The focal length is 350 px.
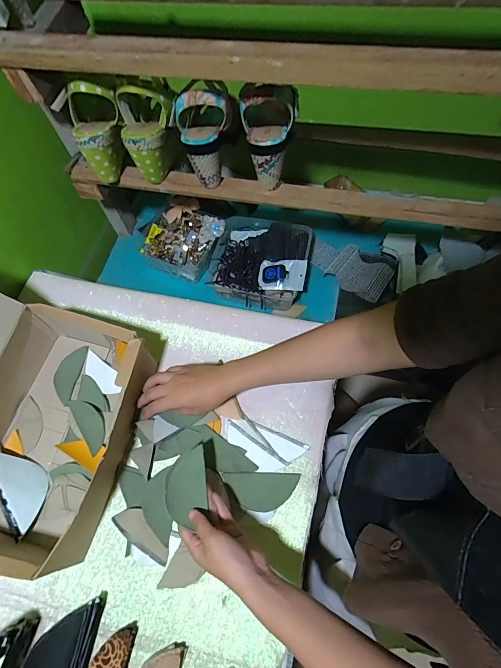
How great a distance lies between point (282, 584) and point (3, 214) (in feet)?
2.300

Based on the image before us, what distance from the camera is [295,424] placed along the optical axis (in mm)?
545

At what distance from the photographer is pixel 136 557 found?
1.526 ft

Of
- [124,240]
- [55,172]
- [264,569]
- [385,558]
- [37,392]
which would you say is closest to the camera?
[385,558]

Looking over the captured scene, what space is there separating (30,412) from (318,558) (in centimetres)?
52.7

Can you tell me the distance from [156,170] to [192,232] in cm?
21.1

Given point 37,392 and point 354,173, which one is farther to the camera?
point 354,173

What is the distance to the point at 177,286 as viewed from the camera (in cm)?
79.8

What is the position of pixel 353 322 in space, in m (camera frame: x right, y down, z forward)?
(0.117, -0.012, 0.402)

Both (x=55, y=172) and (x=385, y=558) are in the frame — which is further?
(x=55, y=172)

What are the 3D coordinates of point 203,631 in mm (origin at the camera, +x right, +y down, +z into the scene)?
(-62, 393, 440)

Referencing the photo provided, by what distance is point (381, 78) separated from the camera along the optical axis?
1.293ft

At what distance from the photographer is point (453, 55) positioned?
1.280 feet

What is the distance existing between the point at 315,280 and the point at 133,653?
69.8 cm

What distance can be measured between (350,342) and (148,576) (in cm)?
42.2

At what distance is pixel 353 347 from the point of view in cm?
39.5

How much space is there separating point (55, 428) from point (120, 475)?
0.138 m

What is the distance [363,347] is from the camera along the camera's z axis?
390 millimetres

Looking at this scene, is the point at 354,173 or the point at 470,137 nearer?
the point at 470,137

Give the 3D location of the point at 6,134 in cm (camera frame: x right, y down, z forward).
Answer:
(-40.2, -32.7, 57.7)

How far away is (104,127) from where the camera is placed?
54.3 centimetres

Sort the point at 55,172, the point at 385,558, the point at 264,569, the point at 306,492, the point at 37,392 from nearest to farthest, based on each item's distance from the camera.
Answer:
the point at 385,558 < the point at 264,569 < the point at 306,492 < the point at 37,392 < the point at 55,172

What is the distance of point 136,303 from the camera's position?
0.627 metres
